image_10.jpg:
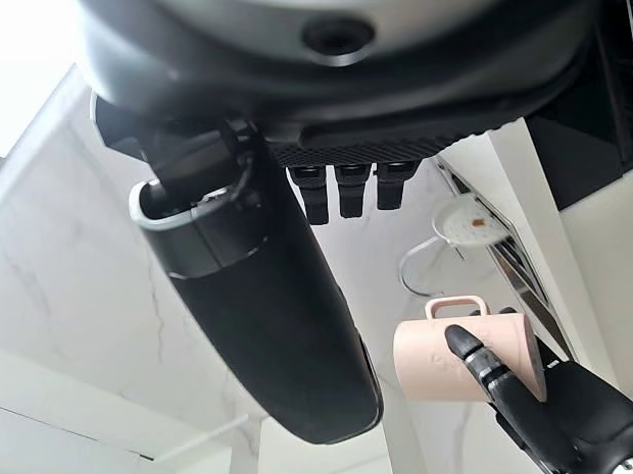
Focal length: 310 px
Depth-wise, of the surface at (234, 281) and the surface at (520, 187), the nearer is the surface at (234, 281).
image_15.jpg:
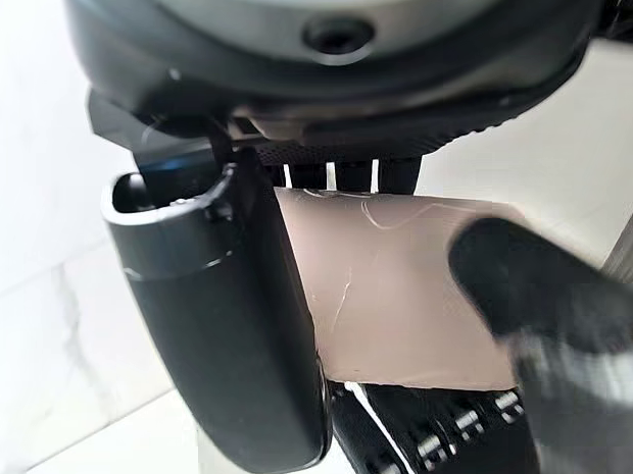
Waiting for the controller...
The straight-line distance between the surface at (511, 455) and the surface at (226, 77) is 15.9 cm.
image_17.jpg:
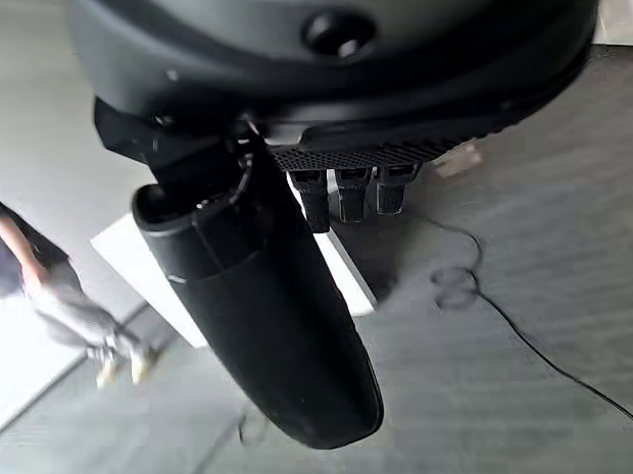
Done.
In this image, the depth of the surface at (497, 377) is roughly 73.7 cm.
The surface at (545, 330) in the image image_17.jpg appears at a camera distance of 77.0 cm.
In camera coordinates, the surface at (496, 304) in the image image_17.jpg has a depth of 91.7 cm.
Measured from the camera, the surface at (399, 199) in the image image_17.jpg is 15.5 cm away.
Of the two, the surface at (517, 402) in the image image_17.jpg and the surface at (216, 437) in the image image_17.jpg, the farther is the surface at (216, 437) in the image image_17.jpg.
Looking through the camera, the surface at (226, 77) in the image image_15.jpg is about 5.2 cm away.
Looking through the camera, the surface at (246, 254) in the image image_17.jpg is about 6.3 cm away.
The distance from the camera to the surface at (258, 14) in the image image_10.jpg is 4.0 cm.
